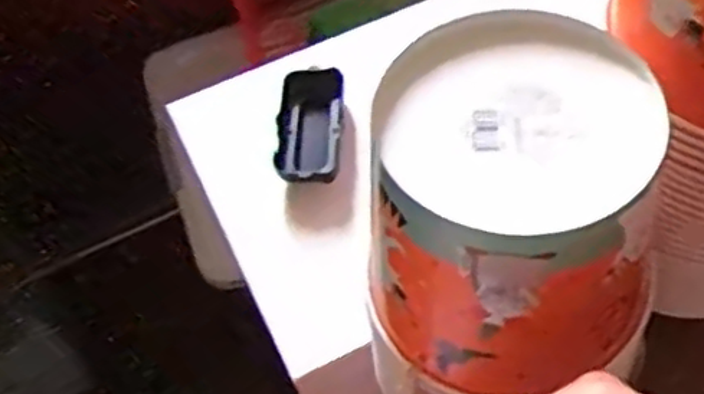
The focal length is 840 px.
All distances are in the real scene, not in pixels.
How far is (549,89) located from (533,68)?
14 mm

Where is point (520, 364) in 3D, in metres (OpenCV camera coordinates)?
(0.083, 0.082, 0.408)

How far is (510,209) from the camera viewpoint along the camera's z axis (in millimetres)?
346

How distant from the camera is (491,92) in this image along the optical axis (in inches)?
15.28

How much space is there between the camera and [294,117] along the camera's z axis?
27.12 inches

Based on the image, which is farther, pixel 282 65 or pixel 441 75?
pixel 282 65

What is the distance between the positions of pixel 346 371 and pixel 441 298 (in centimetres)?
20.4

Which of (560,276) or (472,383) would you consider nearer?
(560,276)

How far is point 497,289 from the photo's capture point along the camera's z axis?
0.358 m

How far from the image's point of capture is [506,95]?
1.267 feet

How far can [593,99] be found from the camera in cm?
37.4

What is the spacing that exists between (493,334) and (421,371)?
0.070 metres

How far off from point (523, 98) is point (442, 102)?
0.038m

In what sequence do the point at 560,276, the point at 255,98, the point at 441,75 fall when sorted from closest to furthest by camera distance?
the point at 560,276, the point at 441,75, the point at 255,98

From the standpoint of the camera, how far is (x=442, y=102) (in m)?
0.387

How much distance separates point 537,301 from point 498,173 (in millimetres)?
58

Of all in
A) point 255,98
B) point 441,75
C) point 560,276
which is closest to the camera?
point 560,276

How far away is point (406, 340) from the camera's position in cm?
43.3

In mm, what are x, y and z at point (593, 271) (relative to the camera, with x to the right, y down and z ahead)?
(104, 32, 355)

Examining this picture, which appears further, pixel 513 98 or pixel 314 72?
pixel 314 72

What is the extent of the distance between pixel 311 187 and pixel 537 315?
31.2 centimetres

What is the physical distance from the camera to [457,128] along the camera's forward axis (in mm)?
378

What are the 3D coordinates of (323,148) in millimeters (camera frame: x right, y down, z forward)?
(-23, -39, 674)
